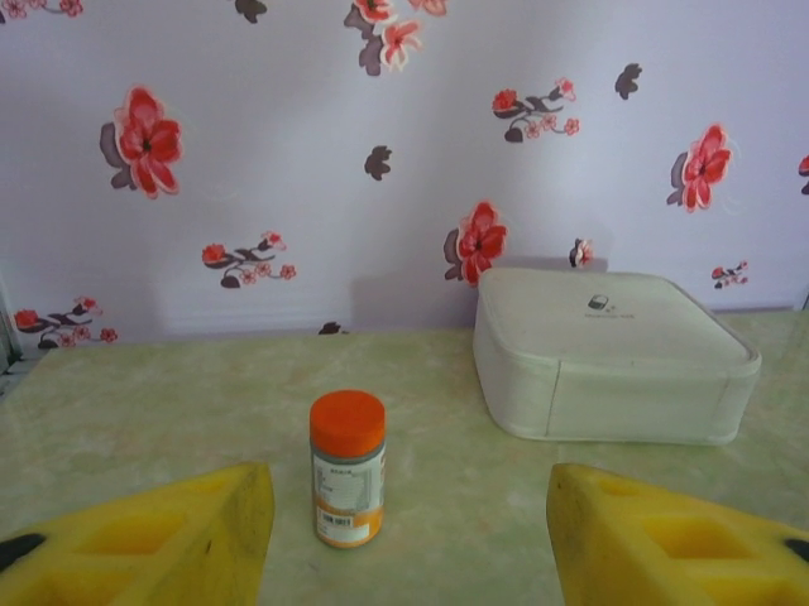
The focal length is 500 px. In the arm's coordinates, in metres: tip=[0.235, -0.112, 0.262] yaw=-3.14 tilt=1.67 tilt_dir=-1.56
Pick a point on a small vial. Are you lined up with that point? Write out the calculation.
Small vial: pixel (346, 419)
Spot straight below the gripper: below the picture
Gap right in the picture: about -0.035 m
Gap up in the picture: about 0.196 m
Picture right, in the arm's axes = (cos(yaw), sin(yaw)) = (cos(-3.14), sin(-3.14)) = (-1.000, -0.002)
Picture up, in the arm's axes = (-sin(yaw), cos(yaw)) = (0.002, -1.000)
Move = gap right * picture right + gap up * picture up = -0.035 * (-1.000, -0.002) + 0.196 * (0.002, -1.000) = (0.035, -0.196) m
Target = tip + move = (0.235, -0.112) + (0.035, -0.196) = (0.270, -0.308) m
Distance to move = sqrt(0.035^2 + (-0.196)^2) = 0.199 m
Lined up (within 0.02 m)? 0.199 >= 0.02, so no
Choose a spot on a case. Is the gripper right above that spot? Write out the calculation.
Case: pixel (588, 354)
Spot straight below the gripper: below the picture
Gap right in the picture: about 0.172 m
Gap up in the picture: about 0.329 m
Picture right, in the arm's axes = (cos(yaw), sin(yaw)) = (cos(-3.14), sin(-3.14)) = (-1.000, -0.002)
Picture up, in the arm's axes = (-sin(yaw), cos(yaw)) = (0.002, -1.000)
Move = gap right * picture right + gap up * picture up = 0.172 * (-1.000, -0.002) + 0.329 * (0.002, -1.000) = (-0.171, -0.329) m
Target = tip + move = (0.235, -0.112) + (-0.171, -0.329) = (0.064, -0.441) m
Distance to move = sqrt((-0.171)^2 + (-0.329)^2) = 0.371 m
Lined up (within 0.02 m)? 0.371 >= 0.02, so no
